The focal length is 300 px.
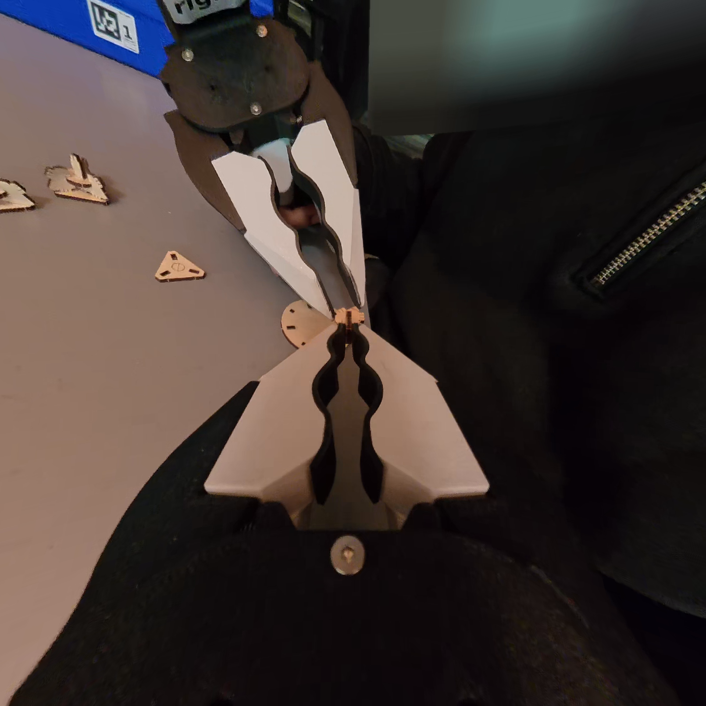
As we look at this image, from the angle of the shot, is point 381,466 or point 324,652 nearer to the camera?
point 324,652

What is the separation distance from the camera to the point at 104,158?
9.41 inches

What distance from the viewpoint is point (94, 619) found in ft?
0.151

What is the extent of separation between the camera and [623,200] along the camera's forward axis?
0.539ft

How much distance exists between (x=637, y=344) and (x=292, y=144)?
21.8 centimetres

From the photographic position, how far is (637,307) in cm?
15.7

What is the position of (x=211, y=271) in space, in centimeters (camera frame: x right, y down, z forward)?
(-10.3, -5.9, 21.5)

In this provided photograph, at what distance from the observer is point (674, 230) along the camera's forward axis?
14.3cm

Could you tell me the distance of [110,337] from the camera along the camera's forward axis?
0.531ft

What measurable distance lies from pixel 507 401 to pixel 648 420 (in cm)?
7.0

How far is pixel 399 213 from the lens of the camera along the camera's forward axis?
1.067 ft

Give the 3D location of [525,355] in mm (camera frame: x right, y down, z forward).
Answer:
(118, 2, 203)

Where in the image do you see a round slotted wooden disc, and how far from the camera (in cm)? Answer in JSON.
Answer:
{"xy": [300, 324], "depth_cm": 21.5}

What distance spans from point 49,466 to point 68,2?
459 millimetres

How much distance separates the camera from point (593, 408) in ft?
0.537

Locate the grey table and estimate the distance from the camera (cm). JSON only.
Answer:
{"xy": [114, 343], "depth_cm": 16.1}

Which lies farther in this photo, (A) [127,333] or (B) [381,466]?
(A) [127,333]

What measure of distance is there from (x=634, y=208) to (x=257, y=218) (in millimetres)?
202

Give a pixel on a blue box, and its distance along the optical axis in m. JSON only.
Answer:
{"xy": [76, 30], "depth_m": 0.312}

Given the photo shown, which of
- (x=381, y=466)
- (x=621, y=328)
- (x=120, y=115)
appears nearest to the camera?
(x=381, y=466)
